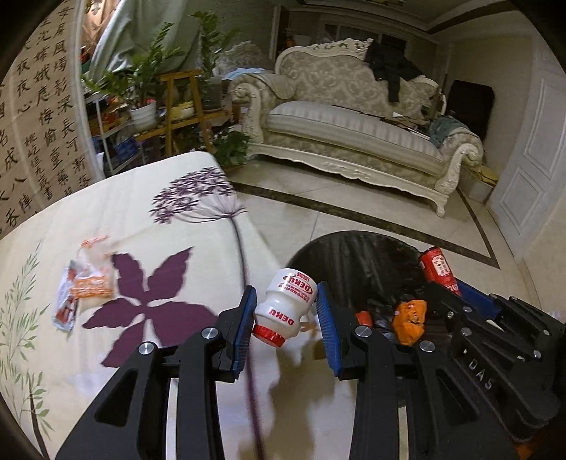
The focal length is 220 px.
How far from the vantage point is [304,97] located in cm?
165.2

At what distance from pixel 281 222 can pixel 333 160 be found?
62.0cm

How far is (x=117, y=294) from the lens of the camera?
146mm

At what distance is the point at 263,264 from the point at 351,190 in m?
1.428

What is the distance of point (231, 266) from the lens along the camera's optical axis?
0.180 metres

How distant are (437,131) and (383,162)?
1.899ft

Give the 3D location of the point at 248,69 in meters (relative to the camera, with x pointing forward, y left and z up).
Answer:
(2.033, 0.455, 2.047)

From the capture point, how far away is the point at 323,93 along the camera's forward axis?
1.592 metres

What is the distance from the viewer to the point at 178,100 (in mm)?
899

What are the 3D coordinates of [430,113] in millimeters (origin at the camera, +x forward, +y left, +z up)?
(1298, -1224, 1054)

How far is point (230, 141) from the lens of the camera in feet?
4.254

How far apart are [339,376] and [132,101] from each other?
4.550ft

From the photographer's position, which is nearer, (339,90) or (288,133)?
(288,133)

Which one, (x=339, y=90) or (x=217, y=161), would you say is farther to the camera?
(x=339, y=90)

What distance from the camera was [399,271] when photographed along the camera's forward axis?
34.1cm

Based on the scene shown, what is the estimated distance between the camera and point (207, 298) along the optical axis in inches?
6.17

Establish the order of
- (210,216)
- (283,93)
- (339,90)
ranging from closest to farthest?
(210,216), (283,93), (339,90)

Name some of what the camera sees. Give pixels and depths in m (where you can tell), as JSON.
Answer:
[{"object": "red bottle", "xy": [439, 271], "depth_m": 0.138}, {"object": "floral tablecloth", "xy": [149, 219], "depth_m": 0.213}, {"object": "black-lined trash bin", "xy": [354, 255], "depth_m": 0.332}, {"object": "cream sofa", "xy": [354, 134], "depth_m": 1.228}, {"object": "white door", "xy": [538, 170]}, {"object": "orange-and-white wrapper", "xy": [83, 283]}]
